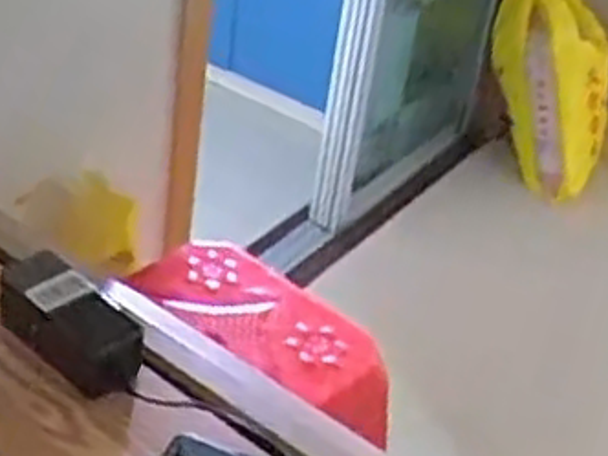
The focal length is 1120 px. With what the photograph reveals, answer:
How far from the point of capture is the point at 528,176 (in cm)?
260.7

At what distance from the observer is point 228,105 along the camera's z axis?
2754mm

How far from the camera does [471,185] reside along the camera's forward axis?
260.0cm

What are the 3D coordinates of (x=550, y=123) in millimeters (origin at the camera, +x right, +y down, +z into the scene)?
(530, -229, 2492)

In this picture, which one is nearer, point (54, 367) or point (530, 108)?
point (54, 367)

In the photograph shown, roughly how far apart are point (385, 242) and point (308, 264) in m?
0.33

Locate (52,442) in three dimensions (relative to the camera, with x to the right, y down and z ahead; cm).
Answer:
(-18.2, 15.5, 80.7)

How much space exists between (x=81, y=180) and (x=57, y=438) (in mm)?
635

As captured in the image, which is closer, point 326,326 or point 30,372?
point 30,372

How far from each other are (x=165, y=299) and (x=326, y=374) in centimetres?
19.7

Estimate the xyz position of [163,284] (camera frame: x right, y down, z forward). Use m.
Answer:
(-0.157, 0.064, 1.252)

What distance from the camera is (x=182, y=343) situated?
92.3cm

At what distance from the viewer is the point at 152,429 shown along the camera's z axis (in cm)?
81.4

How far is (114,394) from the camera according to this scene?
2.733ft

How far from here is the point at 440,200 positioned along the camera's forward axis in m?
2.59

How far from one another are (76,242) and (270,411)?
1.988 ft

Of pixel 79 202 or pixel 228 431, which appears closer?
pixel 228 431

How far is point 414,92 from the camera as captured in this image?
224.6 centimetres

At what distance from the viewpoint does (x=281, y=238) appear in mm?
2258

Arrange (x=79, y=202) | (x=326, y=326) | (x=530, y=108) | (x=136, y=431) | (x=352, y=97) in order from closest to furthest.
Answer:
(x=136, y=431) → (x=326, y=326) → (x=79, y=202) → (x=352, y=97) → (x=530, y=108)

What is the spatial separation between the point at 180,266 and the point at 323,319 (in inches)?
6.82

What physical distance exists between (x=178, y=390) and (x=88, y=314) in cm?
9.0

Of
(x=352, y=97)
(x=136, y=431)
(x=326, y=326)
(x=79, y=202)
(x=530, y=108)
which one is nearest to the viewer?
(x=136, y=431)
